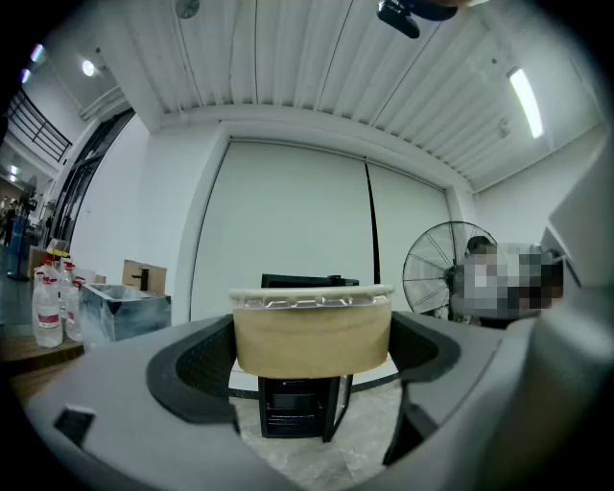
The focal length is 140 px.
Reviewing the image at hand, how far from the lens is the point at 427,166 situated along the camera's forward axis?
1725mm

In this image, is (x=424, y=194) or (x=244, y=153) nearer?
(x=244, y=153)

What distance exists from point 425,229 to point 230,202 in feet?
7.81

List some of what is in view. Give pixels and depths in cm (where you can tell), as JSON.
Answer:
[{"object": "mini fridge", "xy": [298, 404]}, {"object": "container", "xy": [311, 331], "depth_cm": 6.9}]

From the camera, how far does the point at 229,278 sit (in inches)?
45.27

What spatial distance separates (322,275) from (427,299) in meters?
0.87

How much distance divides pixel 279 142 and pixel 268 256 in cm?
139.8

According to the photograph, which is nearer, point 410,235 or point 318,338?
point 318,338

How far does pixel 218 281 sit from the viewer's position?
112.6 centimetres

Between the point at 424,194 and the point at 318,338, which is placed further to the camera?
the point at 424,194

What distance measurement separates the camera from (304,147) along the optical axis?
1594mm

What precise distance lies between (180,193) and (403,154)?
2.69m

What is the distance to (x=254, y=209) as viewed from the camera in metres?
1.32

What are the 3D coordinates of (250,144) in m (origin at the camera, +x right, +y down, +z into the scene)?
(-0.712, -1.225, 1.494)

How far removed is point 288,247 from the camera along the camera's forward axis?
1294 millimetres

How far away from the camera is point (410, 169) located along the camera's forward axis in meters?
1.79

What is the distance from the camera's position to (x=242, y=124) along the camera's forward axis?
133.0cm

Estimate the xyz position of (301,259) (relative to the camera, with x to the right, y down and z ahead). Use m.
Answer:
(-0.067, 0.135, 1.290)
